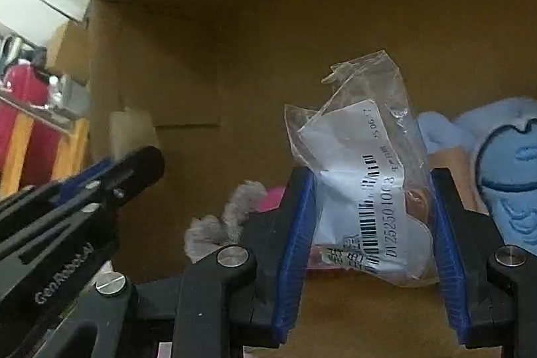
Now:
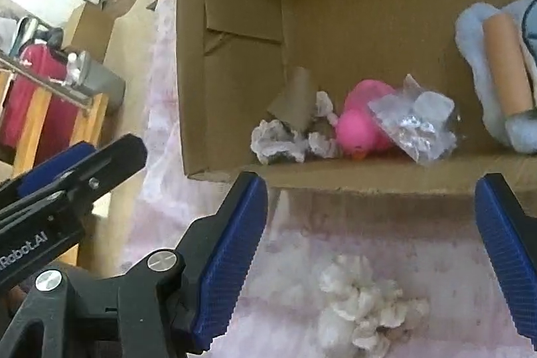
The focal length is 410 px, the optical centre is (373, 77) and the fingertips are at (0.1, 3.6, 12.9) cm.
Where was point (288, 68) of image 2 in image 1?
[225, 155]
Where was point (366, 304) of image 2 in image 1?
out of view
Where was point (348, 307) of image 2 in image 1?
out of view
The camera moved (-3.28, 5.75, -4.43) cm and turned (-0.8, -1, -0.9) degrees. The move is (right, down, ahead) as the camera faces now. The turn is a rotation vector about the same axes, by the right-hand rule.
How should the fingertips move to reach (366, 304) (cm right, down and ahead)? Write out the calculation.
In image 1: out of view, so can't triangulate
Estimated depth ~ 19.9 cm
Right of the camera ~ -0.4 cm
Down from the camera ~ 12.4 cm
Offset = (right, down, depth) - fingertips = (-0.4, 12.4, 19.9) - (0.1, 3.6, 12.9) = (-0.5, 8.8, 7.0) cm
Between the fingers? no
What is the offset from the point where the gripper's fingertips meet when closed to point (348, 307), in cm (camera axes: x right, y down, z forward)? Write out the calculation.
In image 1: out of view, so can't triangulate
Estimated depth ~ 19.8 cm
Right of the camera ~ -1.4 cm
Down from the camera ~ 12.6 cm
Offset = (right, down, depth) - fingertips = (-1.4, 12.6, 19.8) - (0.1, 3.6, 12.9) = (-1.5, 9.0, 6.9) cm
Between the fingers? no
